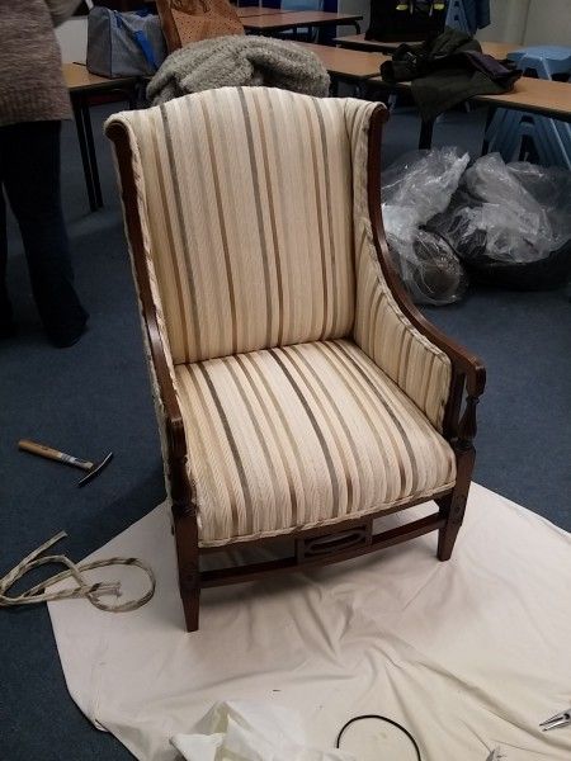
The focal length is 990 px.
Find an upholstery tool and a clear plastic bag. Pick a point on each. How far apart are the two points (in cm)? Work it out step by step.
Upholstery tool: at (66, 459), depth ≈ 235.0 cm
Clear plastic bag: at (413, 213), depth ≈ 299.1 cm
Difference across the image ≈ 114.1 cm
Depth difference = 299.1 - 235.0 = 64.1 cm
Total distance = √(difference across the image² + depth difference²) = √(114.1² + 64.1²) = 130.9 cm
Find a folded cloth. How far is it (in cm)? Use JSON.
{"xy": [239, 67], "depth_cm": 286.0}
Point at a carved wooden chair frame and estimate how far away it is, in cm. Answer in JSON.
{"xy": [348, 529], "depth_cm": 189.8}
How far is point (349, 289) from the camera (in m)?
2.128
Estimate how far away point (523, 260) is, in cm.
300.4
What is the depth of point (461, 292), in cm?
306.3
